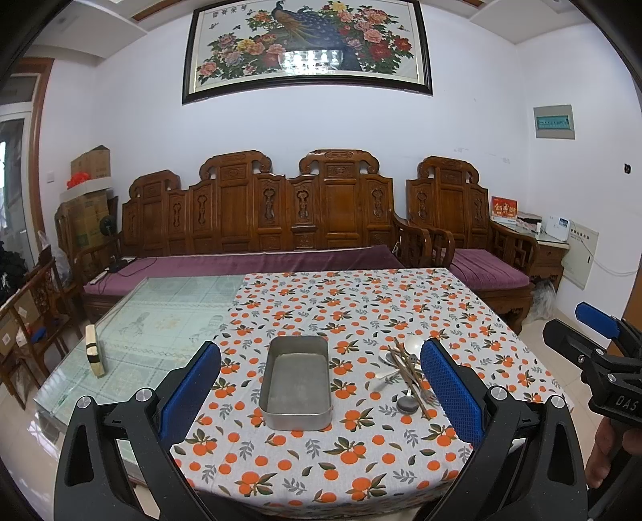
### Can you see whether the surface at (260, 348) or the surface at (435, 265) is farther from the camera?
Of the surface at (260, 348) and the surface at (435, 265), the one sitting further away is the surface at (435, 265).

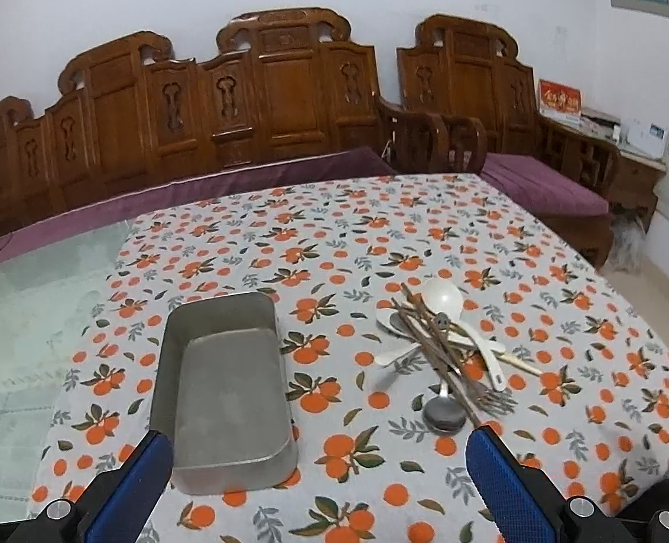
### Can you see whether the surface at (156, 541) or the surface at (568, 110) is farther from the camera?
Of the surface at (156, 541) and the surface at (568, 110), the one sitting further away is the surface at (568, 110).

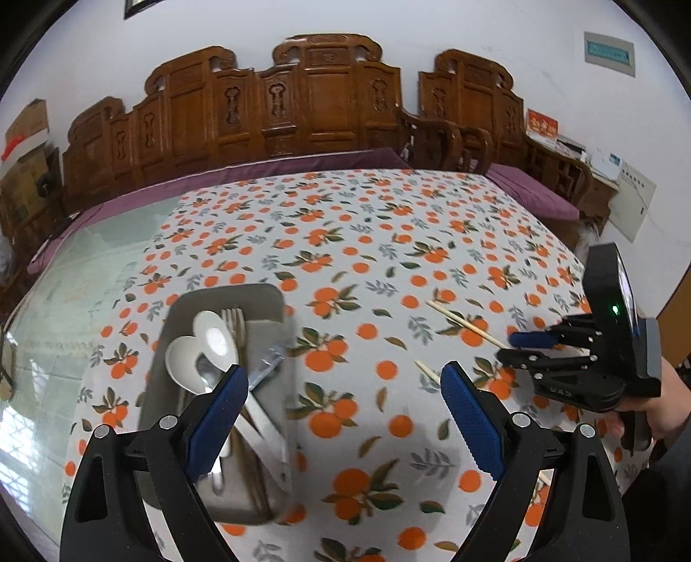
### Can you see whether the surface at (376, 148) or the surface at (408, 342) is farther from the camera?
Of the surface at (376, 148) and the surface at (408, 342), the one sitting further away is the surface at (376, 148).

